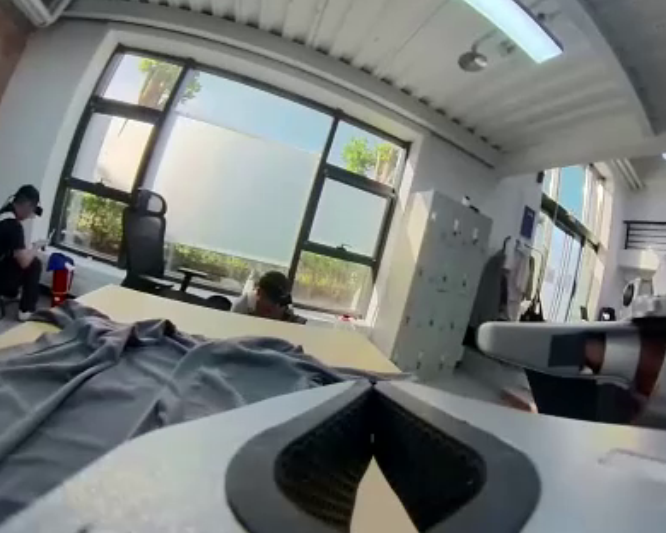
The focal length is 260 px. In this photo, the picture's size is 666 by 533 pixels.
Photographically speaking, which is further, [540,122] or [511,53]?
[540,122]

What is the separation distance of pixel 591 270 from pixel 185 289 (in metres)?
7.763

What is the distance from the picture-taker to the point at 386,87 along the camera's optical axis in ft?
7.351

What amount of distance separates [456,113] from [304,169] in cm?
178.6

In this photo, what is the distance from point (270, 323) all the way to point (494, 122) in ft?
9.667

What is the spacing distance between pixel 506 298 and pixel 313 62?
3.374 meters

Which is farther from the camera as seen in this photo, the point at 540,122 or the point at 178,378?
the point at 540,122

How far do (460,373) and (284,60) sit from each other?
378.0cm

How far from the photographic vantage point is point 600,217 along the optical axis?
4317 millimetres

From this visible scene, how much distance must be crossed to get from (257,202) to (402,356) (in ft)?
6.694

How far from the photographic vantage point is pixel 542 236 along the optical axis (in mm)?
3677

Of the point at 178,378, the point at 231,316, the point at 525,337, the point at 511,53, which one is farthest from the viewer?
the point at 511,53

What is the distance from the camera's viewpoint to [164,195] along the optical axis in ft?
7.446

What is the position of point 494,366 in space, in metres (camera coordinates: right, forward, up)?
(1.741, 2.405, -1.126)

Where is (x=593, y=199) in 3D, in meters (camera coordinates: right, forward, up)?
(6.092, 4.174, 1.578)

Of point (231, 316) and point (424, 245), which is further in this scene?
point (424, 245)

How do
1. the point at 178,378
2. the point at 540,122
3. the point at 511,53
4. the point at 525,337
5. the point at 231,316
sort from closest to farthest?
the point at 525,337, the point at 178,378, the point at 231,316, the point at 511,53, the point at 540,122

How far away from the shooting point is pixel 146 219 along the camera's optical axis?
1631 mm

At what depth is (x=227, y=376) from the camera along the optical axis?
1.613 feet

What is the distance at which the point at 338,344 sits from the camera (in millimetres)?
904

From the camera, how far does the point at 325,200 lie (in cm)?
266.7

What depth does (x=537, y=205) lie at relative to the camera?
3210 millimetres

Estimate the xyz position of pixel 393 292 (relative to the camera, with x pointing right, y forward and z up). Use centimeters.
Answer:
(57.5, 240.4, -25.6)
